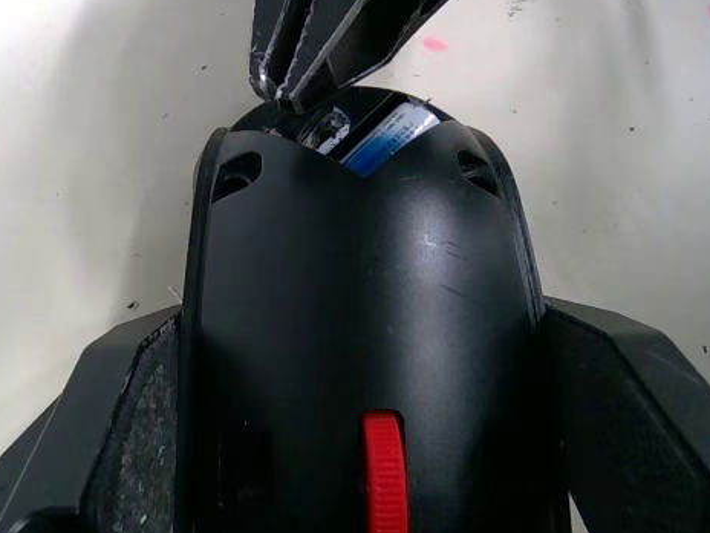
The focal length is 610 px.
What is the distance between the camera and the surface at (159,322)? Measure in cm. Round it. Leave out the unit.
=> 9
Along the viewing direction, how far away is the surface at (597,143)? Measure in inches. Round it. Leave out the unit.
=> 6
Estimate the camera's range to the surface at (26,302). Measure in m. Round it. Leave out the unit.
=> 0.12
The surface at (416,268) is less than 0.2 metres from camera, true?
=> Yes
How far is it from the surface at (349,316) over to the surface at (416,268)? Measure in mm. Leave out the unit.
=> 13
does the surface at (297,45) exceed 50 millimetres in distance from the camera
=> Yes
